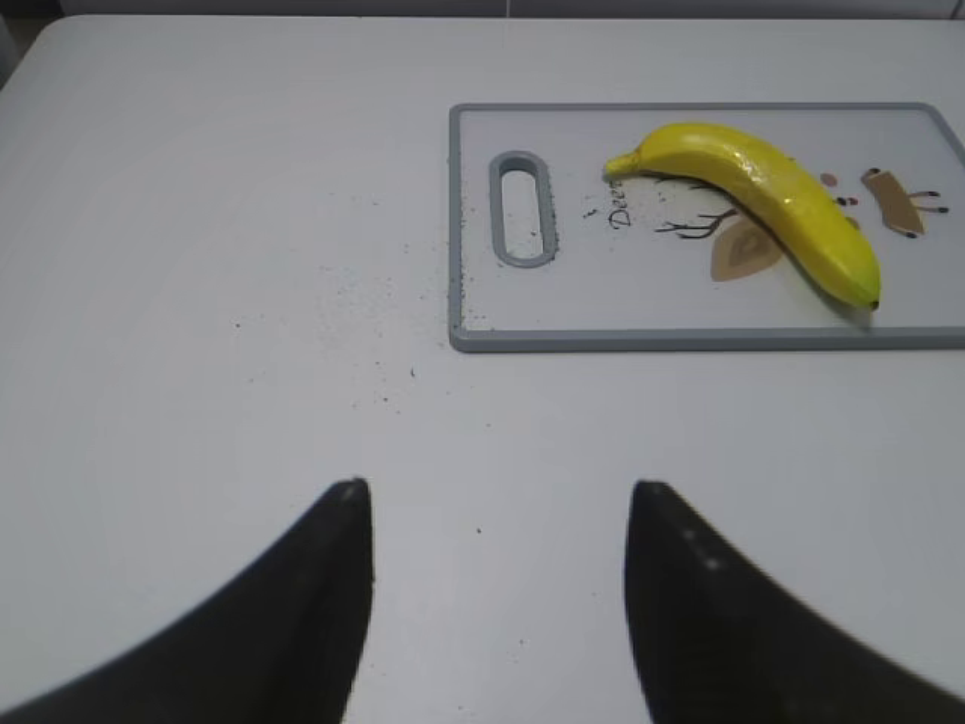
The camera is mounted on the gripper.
Q: Would moving the gripper 90 centimeters in its pointing direction leave it still before the banana? (Y/N)
A: N
Q: What lateral correction lines the TCP up with the cutting board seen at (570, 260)?
A: Roughly 4.8 centimeters right for the cutting board.
Q: how much do we translate the arm in the plane at right angles to the fingers to target the banana
A: Slide 16.6 centimeters right and 0.4 centimeters up.
